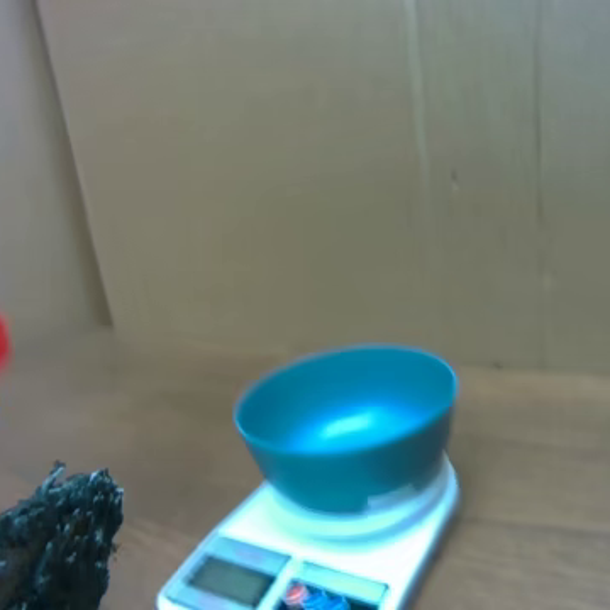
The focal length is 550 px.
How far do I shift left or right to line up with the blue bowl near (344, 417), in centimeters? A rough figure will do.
4 cm left
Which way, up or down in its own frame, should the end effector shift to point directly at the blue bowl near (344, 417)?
down
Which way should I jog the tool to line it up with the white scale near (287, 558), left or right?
left
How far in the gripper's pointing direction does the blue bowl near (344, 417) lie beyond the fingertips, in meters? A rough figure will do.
approximately 0.33 m
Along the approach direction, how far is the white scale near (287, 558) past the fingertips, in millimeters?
approximately 192 mm
